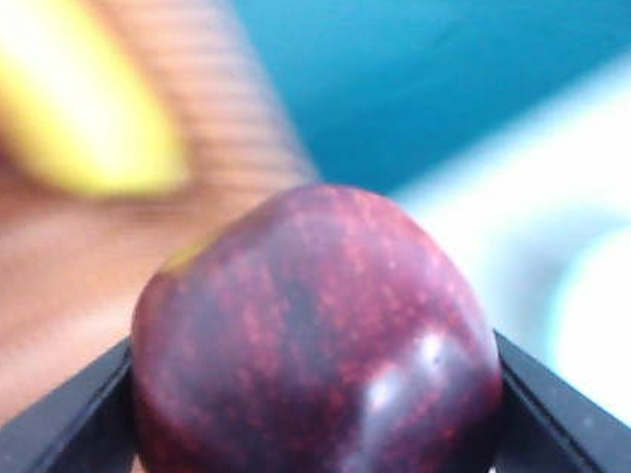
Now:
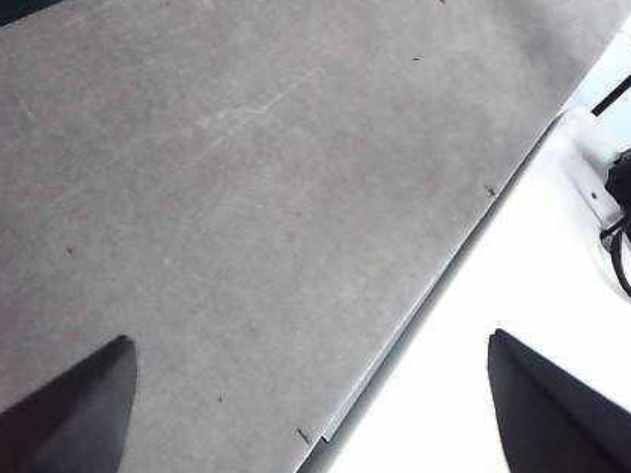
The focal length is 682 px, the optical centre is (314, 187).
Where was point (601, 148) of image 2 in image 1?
out of view
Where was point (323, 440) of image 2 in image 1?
out of view
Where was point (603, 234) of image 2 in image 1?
out of view
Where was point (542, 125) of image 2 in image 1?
out of view
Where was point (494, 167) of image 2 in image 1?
out of view
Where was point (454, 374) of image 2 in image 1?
out of view
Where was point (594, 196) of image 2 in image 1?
out of view
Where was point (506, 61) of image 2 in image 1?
out of view
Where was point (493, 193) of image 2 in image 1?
out of view
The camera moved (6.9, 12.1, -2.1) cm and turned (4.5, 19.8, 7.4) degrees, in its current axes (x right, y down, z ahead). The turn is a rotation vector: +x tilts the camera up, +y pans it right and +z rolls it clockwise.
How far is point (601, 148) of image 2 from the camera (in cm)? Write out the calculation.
In image 1: out of view, so can't triangulate
Estimated depth ~ 55.4 cm
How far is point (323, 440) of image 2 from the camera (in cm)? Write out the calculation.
In image 1: out of view, so can't triangulate
Estimated depth ~ 34.2 cm
